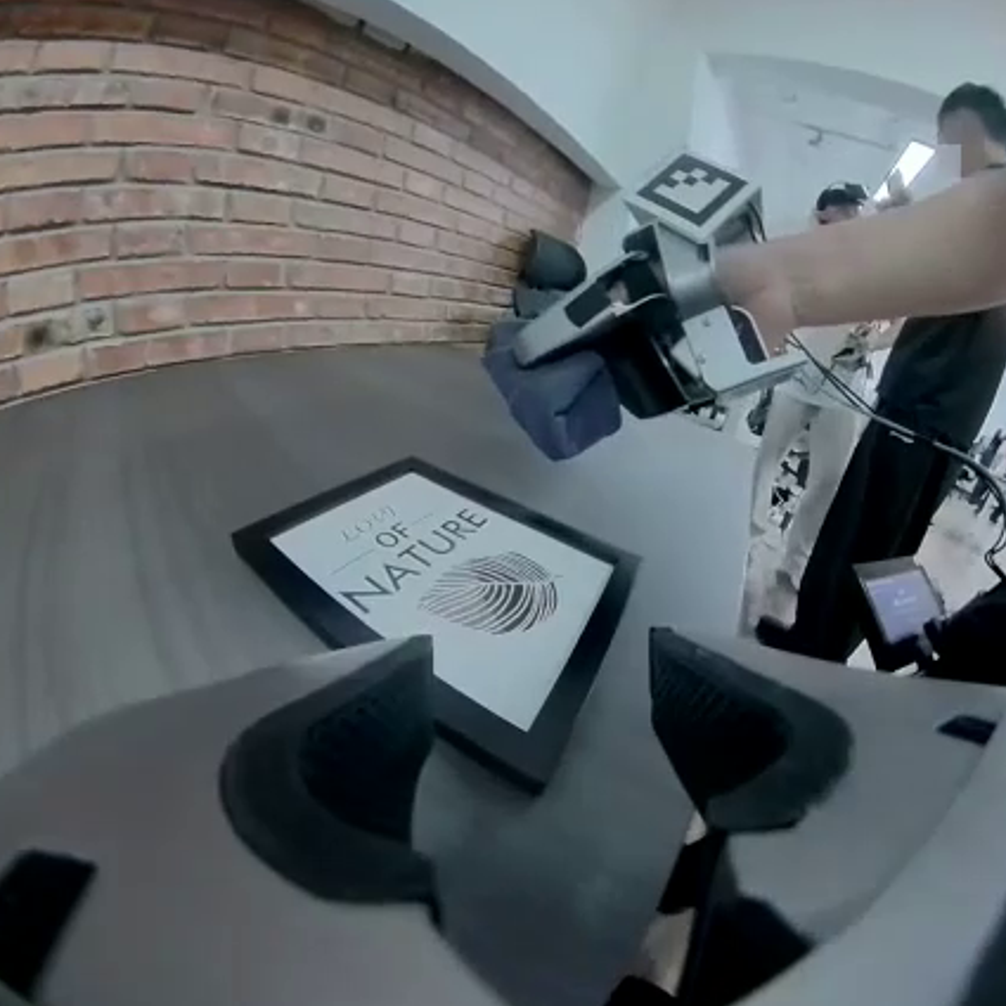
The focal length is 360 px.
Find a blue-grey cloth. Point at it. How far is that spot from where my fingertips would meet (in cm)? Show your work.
Where the fingertips would meet: pixel (566, 626), depth ≈ 11.0 cm
Blue-grey cloth: pixel (564, 401), depth ≈ 23.1 cm
Forward = object depth - fingertip depth = 23.1 - 11.0 = 12.1 cm
Right of the fingertips ≈ 0.7 cm
Down from the fingertips ≈ -9.3 cm
Distance = √(forward² + right² + down²) = √(12.1² + 0.7² + (-9.3)²) = 15.3 cm
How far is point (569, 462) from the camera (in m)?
0.38
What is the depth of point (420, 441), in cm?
35.8
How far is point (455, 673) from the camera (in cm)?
14.0
